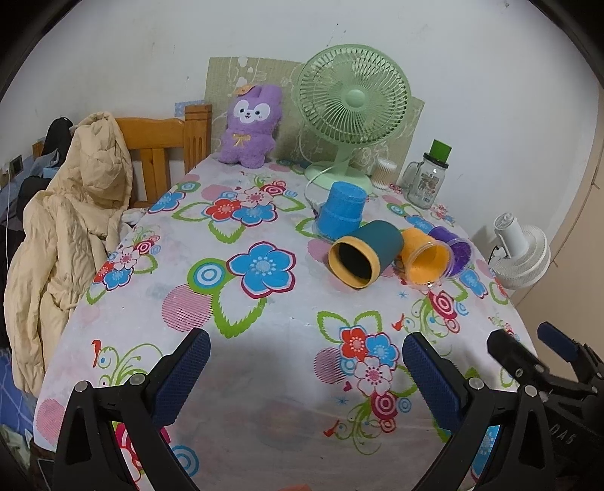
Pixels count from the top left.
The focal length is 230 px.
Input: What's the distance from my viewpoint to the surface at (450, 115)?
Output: About 485mm.
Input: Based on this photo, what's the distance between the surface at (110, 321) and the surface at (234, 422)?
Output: About 165mm.
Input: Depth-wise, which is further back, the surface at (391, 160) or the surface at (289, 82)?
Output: The surface at (391, 160).
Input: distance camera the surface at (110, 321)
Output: About 176mm.
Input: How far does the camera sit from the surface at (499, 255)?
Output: About 628mm.
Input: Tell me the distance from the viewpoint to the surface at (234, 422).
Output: About 147mm.
